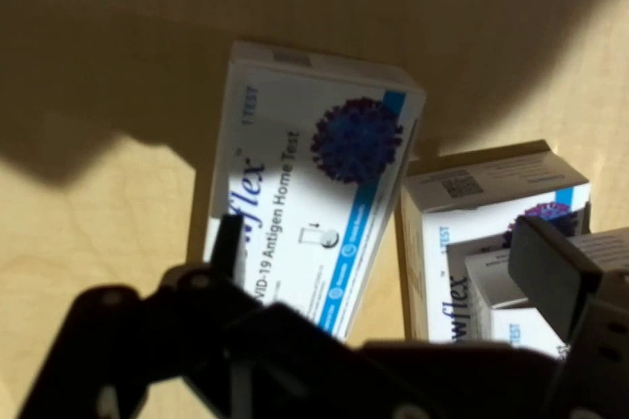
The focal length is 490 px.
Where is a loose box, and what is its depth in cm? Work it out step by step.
Pixel: (307, 197)
Opposite edges: (216, 154), (390, 210)
Size in pixels = √((390 − 216)² + (210 − 154)²) = 183 px
Physical size ≈ 6.7 cm
Depth = focal length × physical size / size in pixels = 490 × 6.7 / 183 = 17.9 cm
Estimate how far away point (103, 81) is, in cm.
18.3
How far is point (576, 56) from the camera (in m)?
0.19
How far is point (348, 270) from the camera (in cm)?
19.5
